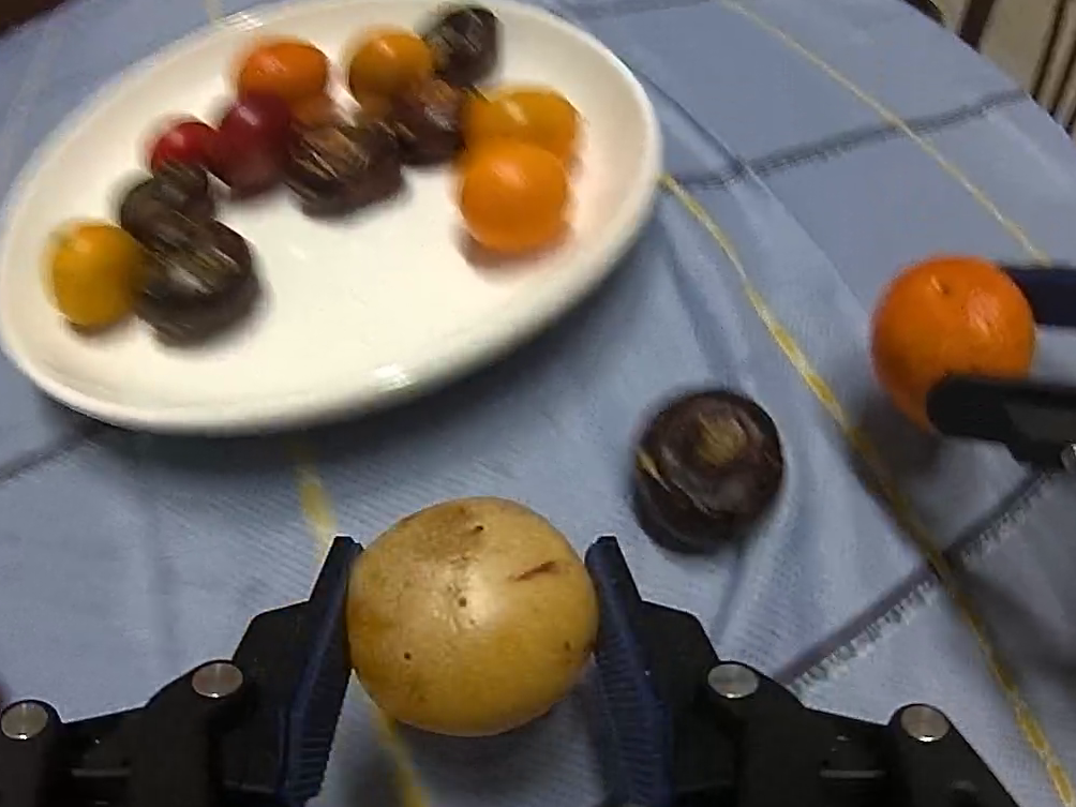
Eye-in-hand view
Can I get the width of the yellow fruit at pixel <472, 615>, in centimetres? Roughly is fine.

Roughly 4 centimetres

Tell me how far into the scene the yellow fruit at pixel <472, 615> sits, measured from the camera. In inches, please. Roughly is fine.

Roughly 4 inches

